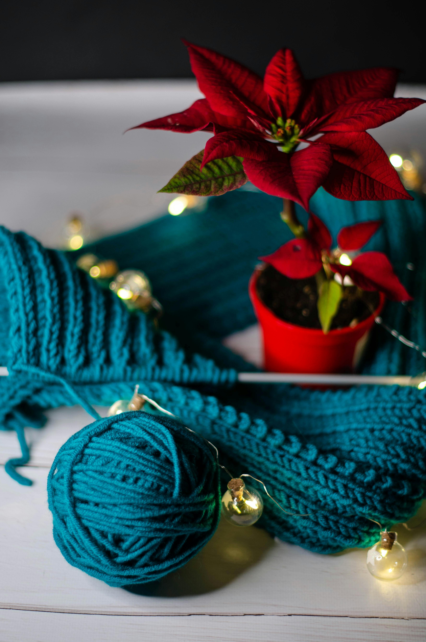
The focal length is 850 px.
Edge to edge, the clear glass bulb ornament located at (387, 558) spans 2 cm.
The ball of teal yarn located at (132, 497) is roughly 8 cm across.
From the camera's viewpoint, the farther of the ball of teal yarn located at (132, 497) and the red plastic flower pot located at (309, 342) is the red plastic flower pot.
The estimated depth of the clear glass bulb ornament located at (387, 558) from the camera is 42 cm.
